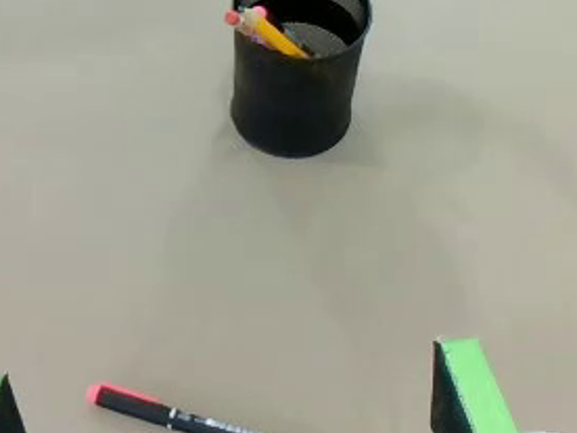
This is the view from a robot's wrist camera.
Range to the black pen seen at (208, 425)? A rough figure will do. The z-distance from the camera to the black pen seen at (208, 425) is 40 cm.
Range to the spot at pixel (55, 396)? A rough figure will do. The z-distance from the camera to the spot at pixel (55, 396) is 41 cm.
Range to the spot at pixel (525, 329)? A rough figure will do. The z-distance from the camera to the spot at pixel (525, 329) is 45 cm.
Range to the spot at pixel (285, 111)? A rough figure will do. The z-distance from the camera to the spot at pixel (285, 111) is 46 cm.
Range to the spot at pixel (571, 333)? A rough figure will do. The z-distance from the camera to the spot at pixel (571, 333) is 45 cm.
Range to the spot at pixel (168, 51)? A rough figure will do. The z-distance from the camera to the spot at pixel (168, 51) is 54 cm.
